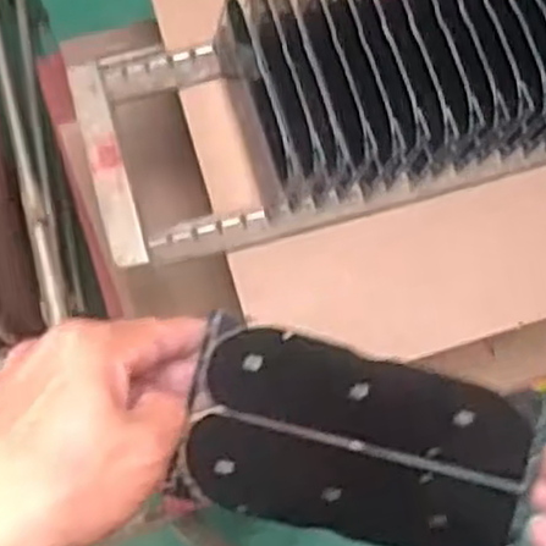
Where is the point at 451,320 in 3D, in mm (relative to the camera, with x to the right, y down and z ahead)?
(140, 37, 695)

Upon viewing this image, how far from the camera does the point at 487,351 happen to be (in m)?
0.88

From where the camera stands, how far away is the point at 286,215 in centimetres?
68.9

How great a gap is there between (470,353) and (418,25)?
364 millimetres

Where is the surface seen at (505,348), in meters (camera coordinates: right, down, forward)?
(0.228, 0.074, 0.868)

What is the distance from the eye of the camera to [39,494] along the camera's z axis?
0.31 m

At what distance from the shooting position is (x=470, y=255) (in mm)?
691

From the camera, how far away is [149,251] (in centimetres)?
68.8

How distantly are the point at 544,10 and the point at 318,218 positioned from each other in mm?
227

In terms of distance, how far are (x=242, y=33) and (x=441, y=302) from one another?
255 mm

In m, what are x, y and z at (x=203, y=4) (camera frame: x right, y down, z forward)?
(-0.059, -0.231, 0.775)

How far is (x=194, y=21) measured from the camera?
2.516 feet

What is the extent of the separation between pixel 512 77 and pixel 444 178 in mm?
98

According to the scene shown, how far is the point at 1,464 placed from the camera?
0.31 m

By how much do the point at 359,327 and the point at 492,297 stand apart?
0.350 feet

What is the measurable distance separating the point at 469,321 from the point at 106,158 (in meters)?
0.31

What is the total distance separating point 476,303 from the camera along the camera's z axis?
2.266ft

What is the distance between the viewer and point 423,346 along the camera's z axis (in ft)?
2.30
